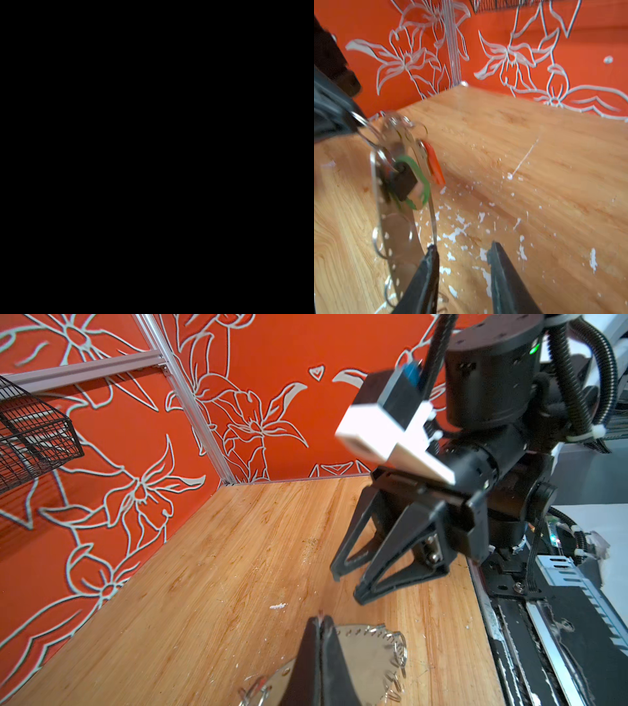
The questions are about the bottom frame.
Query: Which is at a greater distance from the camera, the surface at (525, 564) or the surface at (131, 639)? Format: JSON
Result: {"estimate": "surface at (131, 639)"}
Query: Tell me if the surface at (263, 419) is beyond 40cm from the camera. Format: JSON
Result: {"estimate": true}
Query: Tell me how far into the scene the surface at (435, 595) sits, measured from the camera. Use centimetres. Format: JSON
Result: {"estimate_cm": 32.2}
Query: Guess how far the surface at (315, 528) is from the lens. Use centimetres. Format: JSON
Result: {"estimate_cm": 50.1}
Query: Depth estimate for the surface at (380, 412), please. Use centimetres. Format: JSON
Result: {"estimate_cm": 12.4}
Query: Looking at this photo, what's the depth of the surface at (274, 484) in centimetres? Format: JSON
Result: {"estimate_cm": 71.3}
